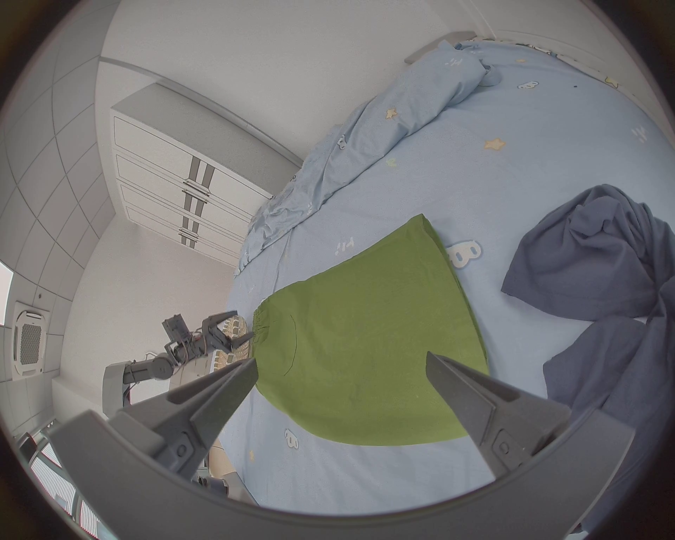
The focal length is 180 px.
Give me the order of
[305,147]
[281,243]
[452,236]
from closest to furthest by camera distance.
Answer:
[452,236]
[281,243]
[305,147]

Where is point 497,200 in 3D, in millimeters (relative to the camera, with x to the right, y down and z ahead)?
(203, -88, 175)

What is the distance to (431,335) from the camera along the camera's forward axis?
18.2cm

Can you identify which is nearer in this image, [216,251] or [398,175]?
[398,175]

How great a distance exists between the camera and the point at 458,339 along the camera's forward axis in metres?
0.16

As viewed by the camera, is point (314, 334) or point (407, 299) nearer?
point (407, 299)

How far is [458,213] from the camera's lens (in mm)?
214

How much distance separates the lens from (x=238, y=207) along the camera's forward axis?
135.4 centimetres

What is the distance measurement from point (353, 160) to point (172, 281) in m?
2.78

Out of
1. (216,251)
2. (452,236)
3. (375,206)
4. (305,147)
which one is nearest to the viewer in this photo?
(452,236)

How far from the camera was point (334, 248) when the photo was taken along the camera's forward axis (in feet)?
1.34

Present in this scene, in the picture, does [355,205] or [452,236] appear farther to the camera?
[355,205]

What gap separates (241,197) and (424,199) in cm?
139.6

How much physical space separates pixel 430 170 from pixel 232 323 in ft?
2.21

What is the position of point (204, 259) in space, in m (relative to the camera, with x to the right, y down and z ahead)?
(-1.835, -0.155, 2.196)

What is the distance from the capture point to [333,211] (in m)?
0.48

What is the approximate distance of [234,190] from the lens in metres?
1.19

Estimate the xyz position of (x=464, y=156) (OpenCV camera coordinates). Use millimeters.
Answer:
(209, -186, 231)

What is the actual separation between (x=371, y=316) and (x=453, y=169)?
0.878 feet

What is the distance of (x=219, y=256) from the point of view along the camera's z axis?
2.11m

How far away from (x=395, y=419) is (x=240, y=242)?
2024mm

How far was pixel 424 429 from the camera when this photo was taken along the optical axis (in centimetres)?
13.2

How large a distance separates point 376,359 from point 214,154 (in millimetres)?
1465
